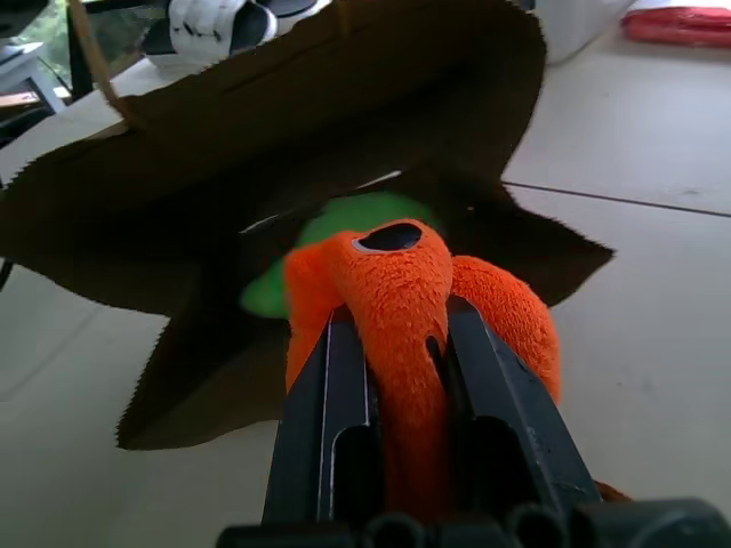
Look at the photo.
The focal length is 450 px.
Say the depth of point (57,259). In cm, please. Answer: Around 16.0 centimeters.
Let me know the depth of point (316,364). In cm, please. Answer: Around 7.3 centimeters.
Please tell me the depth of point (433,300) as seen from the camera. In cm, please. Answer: Around 7.6 centimeters.
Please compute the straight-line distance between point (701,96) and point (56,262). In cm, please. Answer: Around 41.2 centimeters.
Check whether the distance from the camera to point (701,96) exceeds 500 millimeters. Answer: No.
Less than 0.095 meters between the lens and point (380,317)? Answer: Yes.
